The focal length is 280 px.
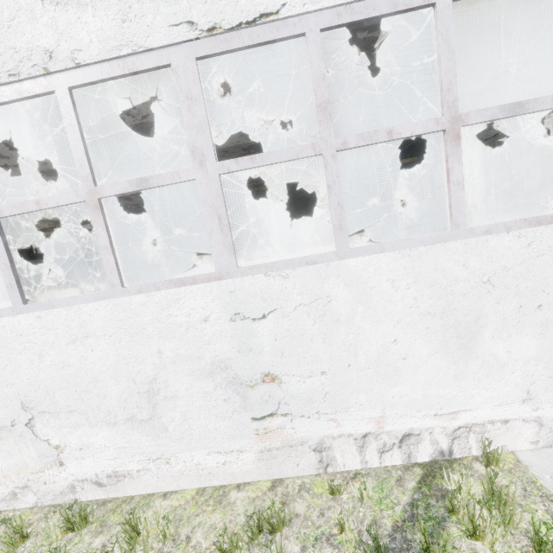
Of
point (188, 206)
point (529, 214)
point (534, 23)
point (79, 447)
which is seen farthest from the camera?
point (188, 206)

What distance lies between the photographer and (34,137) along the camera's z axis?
796cm

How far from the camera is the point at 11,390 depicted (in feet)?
11.7

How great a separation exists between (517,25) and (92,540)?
12701mm

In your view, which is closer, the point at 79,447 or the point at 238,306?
the point at 238,306

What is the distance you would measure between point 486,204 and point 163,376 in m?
13.6

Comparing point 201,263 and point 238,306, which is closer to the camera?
point 238,306

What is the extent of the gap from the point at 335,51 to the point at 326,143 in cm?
527

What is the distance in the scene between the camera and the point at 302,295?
3205 mm

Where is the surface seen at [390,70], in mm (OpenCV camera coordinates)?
(3227, -5808, 7793)

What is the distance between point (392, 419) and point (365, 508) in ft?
3.22

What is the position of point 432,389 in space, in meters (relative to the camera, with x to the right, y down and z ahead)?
(1.88, 1.36, 3.33)

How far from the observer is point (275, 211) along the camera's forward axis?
20828 mm

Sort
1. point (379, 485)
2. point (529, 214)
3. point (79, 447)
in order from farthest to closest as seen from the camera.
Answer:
point (529, 214) > point (79, 447) > point (379, 485)

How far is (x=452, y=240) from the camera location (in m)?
3.07

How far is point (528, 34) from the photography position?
23.8 feet

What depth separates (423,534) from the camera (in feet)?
8.18

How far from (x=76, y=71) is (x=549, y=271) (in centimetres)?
556

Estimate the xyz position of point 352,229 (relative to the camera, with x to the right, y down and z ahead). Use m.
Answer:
(3.03, -1.87, 10.95)

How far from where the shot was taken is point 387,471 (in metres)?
3.45

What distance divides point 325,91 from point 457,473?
15.0 ft

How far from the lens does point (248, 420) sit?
11.5ft

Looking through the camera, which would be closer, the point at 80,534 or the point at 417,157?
the point at 80,534
